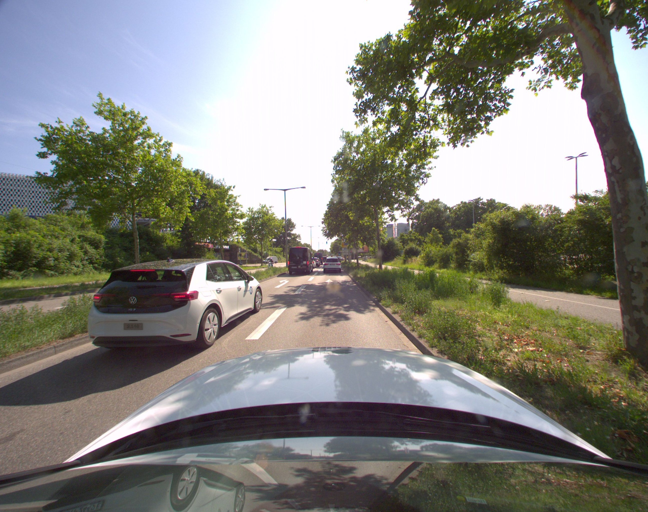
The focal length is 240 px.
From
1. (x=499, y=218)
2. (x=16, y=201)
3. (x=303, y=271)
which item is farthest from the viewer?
(x=16, y=201)

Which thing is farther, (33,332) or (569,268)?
(569,268)

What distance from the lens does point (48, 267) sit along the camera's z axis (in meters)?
21.1

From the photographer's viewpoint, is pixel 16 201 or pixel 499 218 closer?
pixel 499 218

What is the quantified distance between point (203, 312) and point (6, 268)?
27.2 meters

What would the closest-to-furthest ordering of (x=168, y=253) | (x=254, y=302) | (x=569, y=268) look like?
(x=254, y=302) < (x=569, y=268) < (x=168, y=253)

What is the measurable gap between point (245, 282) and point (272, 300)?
2926mm

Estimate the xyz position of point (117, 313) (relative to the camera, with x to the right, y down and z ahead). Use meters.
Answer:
(-2.91, 0.81, 3.34)

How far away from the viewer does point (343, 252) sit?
193 feet

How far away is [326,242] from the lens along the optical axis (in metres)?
67.3

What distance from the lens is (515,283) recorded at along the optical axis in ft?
40.6

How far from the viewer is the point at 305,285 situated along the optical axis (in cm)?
1357

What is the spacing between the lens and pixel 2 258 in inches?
731

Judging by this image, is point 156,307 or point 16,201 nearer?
point 156,307

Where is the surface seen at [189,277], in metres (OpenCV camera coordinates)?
(-2.28, 0.38, 3.99)

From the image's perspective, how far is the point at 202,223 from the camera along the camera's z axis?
29574mm

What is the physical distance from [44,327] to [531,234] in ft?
60.4

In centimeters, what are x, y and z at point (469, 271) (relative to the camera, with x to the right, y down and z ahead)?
(1035, 121, 1780)

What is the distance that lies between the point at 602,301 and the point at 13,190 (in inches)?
4908

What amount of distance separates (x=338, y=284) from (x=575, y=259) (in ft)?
36.2

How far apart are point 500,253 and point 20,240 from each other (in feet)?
119

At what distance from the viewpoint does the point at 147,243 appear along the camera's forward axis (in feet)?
124

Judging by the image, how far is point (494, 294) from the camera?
6447 mm
